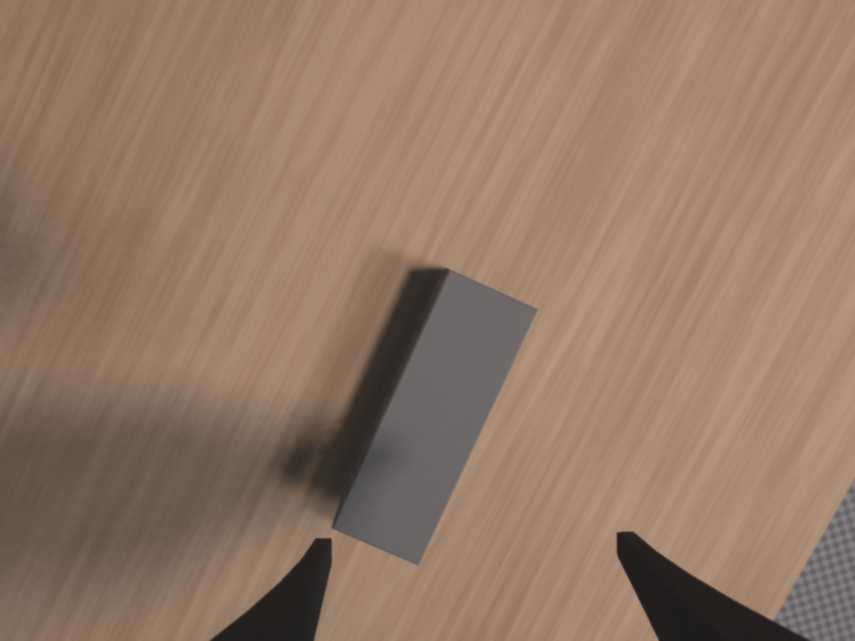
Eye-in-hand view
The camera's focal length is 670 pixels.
(1) What is the two-direction offset between the gripper axis and pixel <118, 31>? Measure in centimetres. Answer in a sentence.
Solution: Slide 15.9 centimeters left and 17.3 centimeters up.
(2) Is the separation between the block located at <432, 415> and the tool tip below 20 centimeters? Return a boolean.
Solution: True
(3) How far apart sideways are the gripper tips and pixel <808, 247>, and in what direction? Measure in centimetres. Tell me briefly.
Solution: From here, 18.1 centimeters right.
(4) Does the TCP fall short of pixel <808, 247> after 8 centimeters along its heading? Return a boolean.
Solution: True
(5) I need to point straight at pixel <346, 321>. How much left/right, how much up/down? Measure in centimetres. Answer in a sentence.
Solution: It needs 5.1 centimeters left and 3.3 centimeters up.
(6) How should the TCP move vertically in its camera image, up or down, to point straight at pixel <808, 247>? Answer in a sentence.
Solution: Nudge it up.
(7) How far does the TCP still need to travel forward to reach the level of pixel <346, 321>? Measure in centimetres. Tell me briefly.
Solution: About 18.3 centimeters.
(8) From the tips of the fingers, how far forward along the approach axis is pixel <118, 31>? Measure in centimetres. Tell me briefly.
Solution: Approx. 18.4 centimeters.
